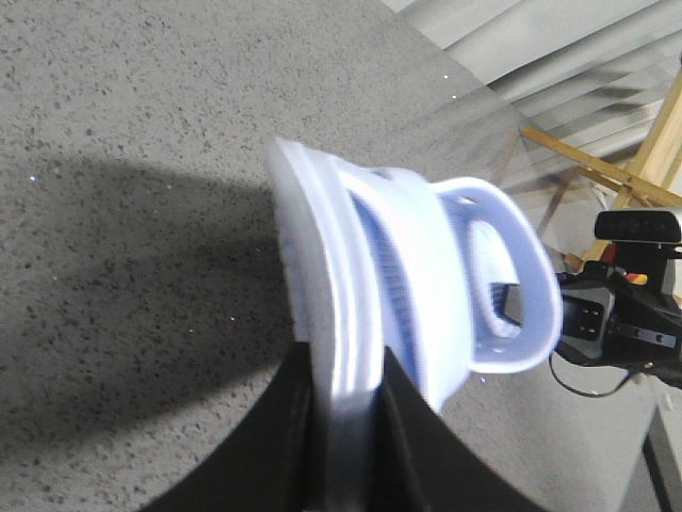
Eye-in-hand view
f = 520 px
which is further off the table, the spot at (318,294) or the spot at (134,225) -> The spot at (318,294) is higher.
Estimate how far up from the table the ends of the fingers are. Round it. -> I'd estimate 0.12 m.
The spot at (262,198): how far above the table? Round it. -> It's 0.00 m up.
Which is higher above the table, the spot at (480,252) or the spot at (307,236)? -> It's the spot at (307,236).
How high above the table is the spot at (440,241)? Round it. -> Its height is 0.12 m.
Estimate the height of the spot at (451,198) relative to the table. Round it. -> It's 0.10 m up.
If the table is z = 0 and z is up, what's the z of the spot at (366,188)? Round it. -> It's 0.12 m up.
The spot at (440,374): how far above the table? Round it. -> Its height is 0.12 m.
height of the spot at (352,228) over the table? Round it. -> Its height is 0.13 m.
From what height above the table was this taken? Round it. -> The camera is at 0.19 m.
